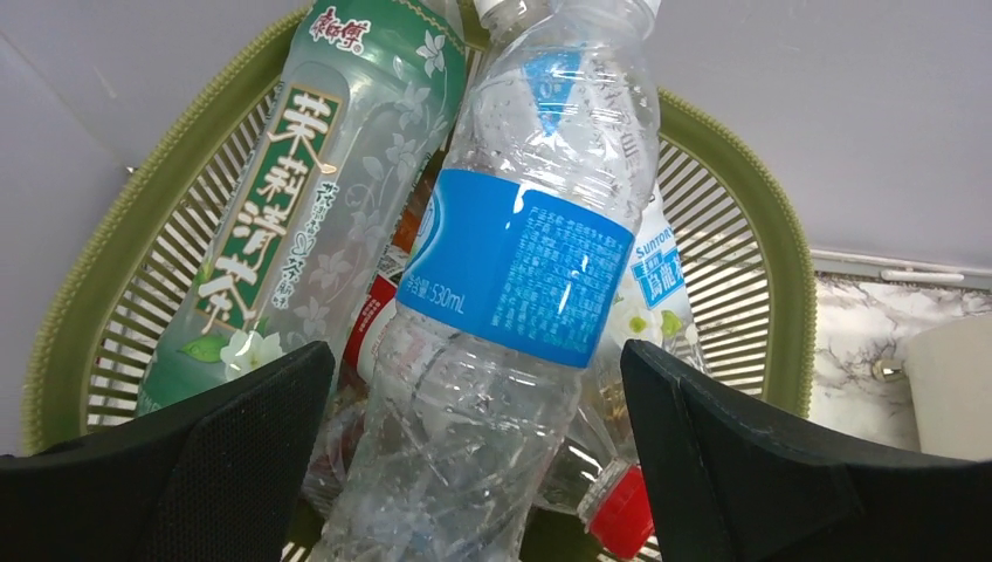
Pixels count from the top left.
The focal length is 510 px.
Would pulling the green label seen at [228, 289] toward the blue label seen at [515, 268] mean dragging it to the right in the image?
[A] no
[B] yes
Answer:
[B]
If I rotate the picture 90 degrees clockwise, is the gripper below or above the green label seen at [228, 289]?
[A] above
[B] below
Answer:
[B]
